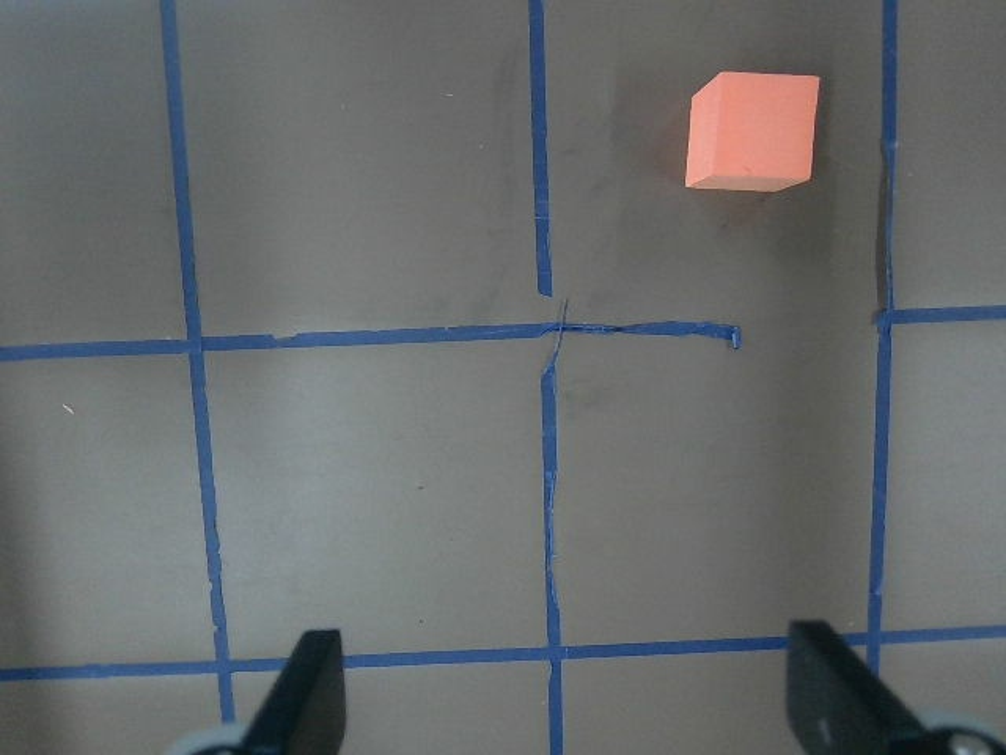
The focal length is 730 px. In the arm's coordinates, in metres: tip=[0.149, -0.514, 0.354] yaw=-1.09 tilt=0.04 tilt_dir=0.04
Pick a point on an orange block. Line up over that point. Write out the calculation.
Orange block: pixel (755, 132)
Spot straight below the gripper: (518, 428)
Gap right in the image ≈ 0.143 m
Gap up in the image ≈ 0.183 m
Image right, in the arm's axes = (cos(yaw), sin(yaw)) = (cos(-1.09), sin(-1.09)) = (0.462, -0.887)
Image up, in the arm's axes = (-sin(yaw), cos(yaw)) = (0.887, 0.462)
Move = gap right · image right + gap up · image up = 0.143 · (0.462, -0.887) + 0.183 · (0.887, 0.462) = (0.228, -0.042) m
New position = tip + move = (0.149, -0.514) + (0.228, -0.042) = (0.377, -0.556) m
Length of the move = √(0.228² + (-0.042)²) = 0.232 m
Lined up before moving (within 0.02 m)? 0.232 ≥ 0.02, so no
